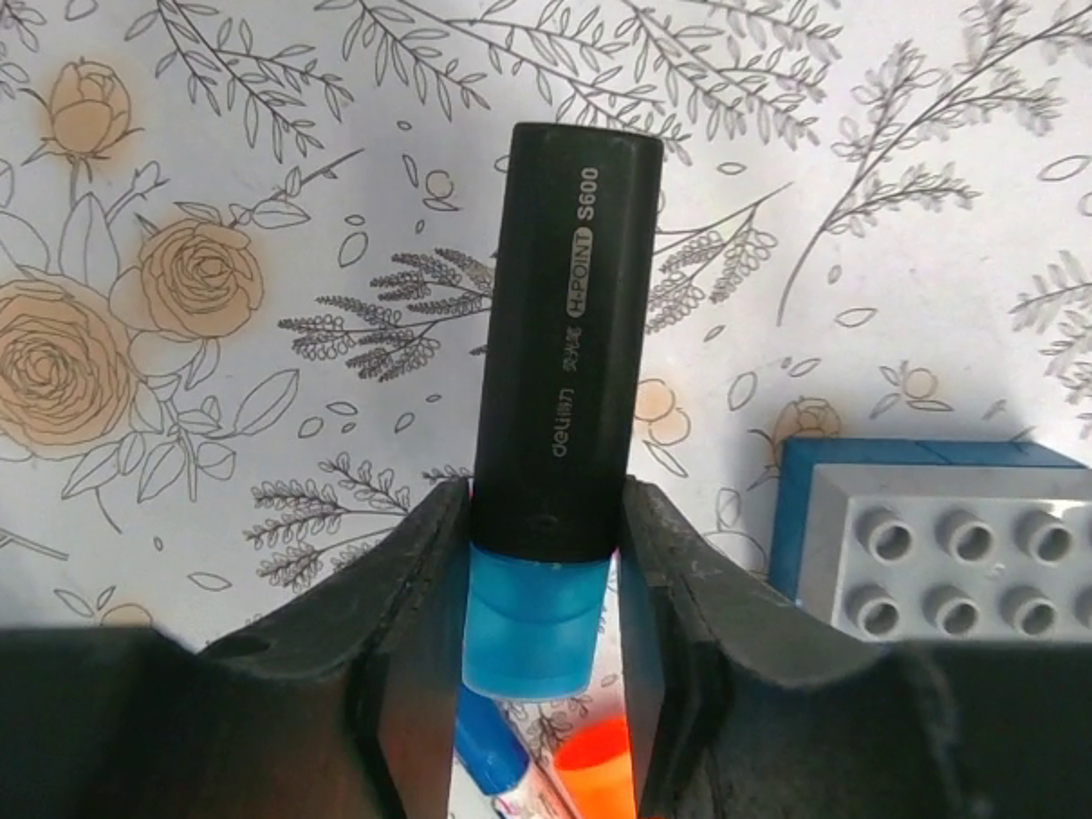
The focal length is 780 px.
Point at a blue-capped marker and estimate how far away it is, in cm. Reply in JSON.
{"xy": [585, 170], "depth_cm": 11.8}
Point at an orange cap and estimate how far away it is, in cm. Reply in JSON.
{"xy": [591, 763], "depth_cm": 18.9}
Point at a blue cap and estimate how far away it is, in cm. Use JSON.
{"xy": [536, 601], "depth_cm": 13.7}
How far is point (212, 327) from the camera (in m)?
0.172
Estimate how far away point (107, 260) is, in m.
0.168
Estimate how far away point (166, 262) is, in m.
0.168
